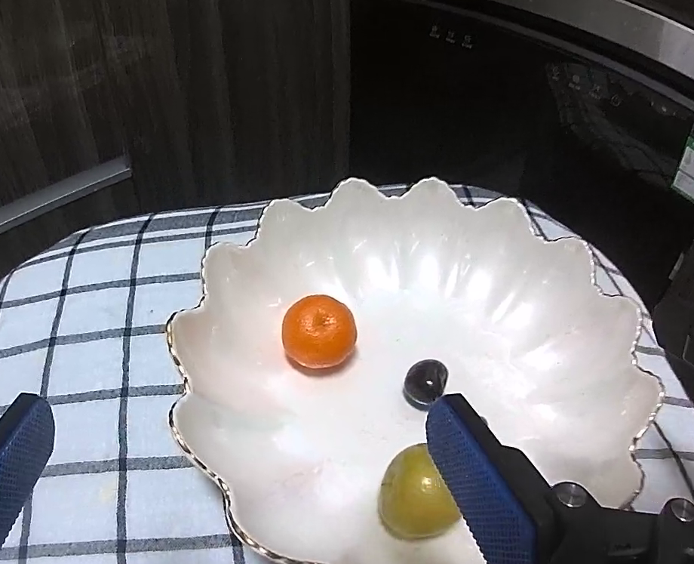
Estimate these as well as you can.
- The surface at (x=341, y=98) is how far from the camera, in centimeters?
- It's 80.0cm away.
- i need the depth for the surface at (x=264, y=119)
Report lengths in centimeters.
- Roughly 73.4cm.
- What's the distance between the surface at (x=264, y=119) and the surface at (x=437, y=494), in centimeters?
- About 67.4cm apart.
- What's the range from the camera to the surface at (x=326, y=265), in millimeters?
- Around 336mm.
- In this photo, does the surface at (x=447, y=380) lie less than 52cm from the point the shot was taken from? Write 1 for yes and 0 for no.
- 1
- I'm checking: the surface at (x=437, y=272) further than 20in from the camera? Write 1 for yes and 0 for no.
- 0
